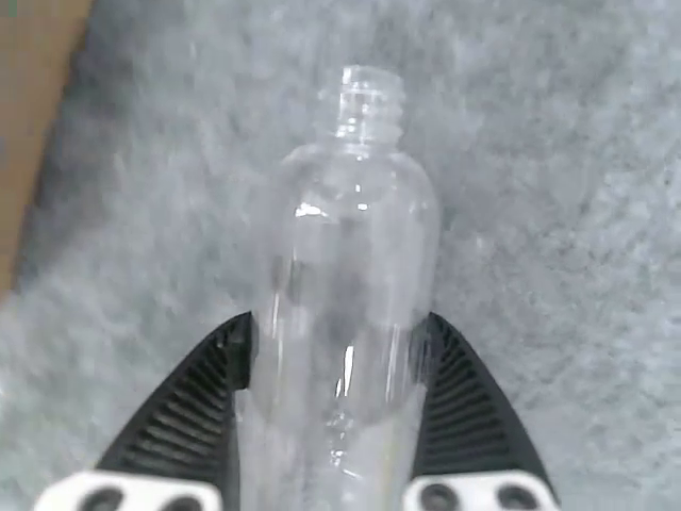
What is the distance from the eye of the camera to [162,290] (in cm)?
12.9

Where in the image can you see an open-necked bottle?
[351,244]

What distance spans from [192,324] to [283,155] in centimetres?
5.2

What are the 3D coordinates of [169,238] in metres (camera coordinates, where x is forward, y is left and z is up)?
(0.126, 0.047, 0.005)

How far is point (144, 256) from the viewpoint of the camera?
0.13 m

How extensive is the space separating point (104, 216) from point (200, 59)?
47 mm

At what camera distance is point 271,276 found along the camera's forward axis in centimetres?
12.6

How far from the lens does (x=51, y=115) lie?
4.63 inches

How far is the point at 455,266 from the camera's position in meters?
0.13

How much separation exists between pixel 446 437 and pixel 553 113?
0.287 ft

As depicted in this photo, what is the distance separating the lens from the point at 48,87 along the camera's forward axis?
114 millimetres

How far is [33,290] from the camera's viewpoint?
0.414ft

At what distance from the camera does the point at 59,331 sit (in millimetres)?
129

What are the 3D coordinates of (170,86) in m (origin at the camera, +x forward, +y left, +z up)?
(0.118, 0.044, 0.042)

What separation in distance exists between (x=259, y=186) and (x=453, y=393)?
2.73 inches
